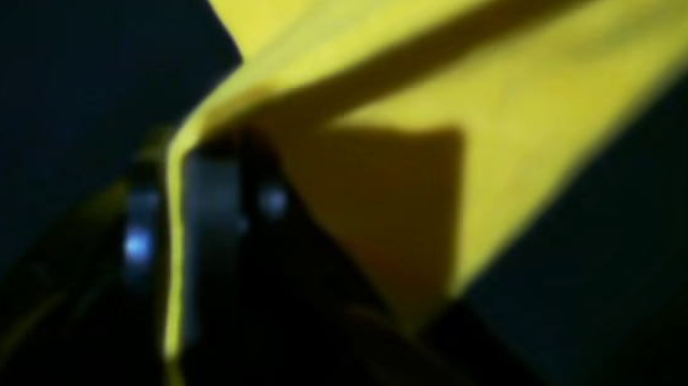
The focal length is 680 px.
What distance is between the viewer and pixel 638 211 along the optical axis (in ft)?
0.560

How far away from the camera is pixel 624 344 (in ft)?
0.560

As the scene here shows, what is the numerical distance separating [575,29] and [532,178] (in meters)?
0.034

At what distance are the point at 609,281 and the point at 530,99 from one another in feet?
0.151

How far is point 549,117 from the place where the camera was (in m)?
0.169

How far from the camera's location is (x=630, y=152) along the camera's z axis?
0.170 metres

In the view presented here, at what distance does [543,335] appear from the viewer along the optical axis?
0.175 m

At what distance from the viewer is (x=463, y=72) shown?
166mm

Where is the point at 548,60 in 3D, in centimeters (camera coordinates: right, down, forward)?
(4.4, -2.9, 16.6)

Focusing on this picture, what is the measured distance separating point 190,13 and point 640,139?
0.414 ft

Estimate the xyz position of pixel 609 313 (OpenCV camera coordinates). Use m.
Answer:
(0.059, 0.028, 0.172)

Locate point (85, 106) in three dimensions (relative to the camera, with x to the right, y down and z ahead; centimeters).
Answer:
(-8.8, -3.0, 21.9)

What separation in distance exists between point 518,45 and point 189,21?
0.098m

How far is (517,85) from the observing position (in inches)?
6.60

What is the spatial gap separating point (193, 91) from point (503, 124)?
0.091 metres

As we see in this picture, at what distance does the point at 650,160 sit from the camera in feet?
0.558

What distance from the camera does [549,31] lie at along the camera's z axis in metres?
0.164

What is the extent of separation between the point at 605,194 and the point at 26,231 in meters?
0.180
